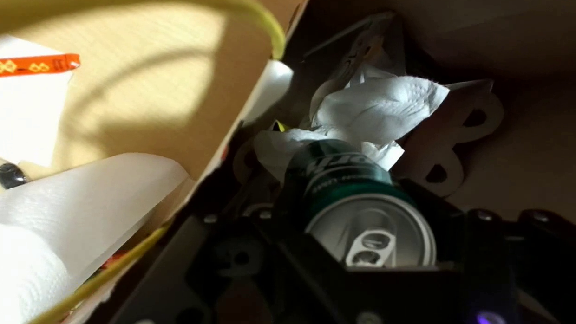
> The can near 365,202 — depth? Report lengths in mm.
Approx. 128 mm
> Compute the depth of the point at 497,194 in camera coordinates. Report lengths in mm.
Approx. 238 mm
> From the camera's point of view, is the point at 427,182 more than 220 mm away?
Yes
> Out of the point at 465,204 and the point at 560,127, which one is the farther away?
The point at 465,204
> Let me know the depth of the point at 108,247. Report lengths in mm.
Approx. 308 mm
